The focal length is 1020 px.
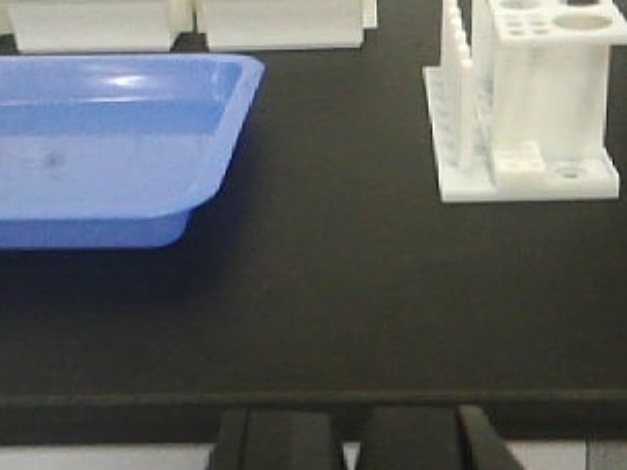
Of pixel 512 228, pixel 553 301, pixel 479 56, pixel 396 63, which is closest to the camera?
pixel 553 301

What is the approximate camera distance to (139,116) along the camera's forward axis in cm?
71.7

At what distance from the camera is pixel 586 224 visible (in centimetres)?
54.4

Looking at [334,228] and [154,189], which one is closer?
[334,228]

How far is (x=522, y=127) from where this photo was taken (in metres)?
0.586

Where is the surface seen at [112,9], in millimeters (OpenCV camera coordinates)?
(-164, -185, 844)

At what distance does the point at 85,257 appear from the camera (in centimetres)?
53.7

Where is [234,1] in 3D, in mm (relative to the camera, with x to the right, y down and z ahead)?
(-63, -190, 830)

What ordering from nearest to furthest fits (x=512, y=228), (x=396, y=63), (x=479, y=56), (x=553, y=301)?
(x=553, y=301) → (x=512, y=228) → (x=479, y=56) → (x=396, y=63)

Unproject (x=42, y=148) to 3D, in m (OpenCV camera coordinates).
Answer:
(-0.177, -0.057, 0.677)

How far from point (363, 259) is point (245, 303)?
0.225 feet

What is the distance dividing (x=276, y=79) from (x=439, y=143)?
18.8 cm

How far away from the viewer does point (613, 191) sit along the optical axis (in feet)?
1.873

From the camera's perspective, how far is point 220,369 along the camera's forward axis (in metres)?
0.443

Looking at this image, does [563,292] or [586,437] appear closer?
[586,437]

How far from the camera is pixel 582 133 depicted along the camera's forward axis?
595 mm

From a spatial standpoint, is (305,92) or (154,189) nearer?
(154,189)

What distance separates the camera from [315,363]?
444 millimetres

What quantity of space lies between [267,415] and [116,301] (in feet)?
1.283

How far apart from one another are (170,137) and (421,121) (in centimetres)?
16.8

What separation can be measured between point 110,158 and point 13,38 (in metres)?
0.303

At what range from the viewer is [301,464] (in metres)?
0.106
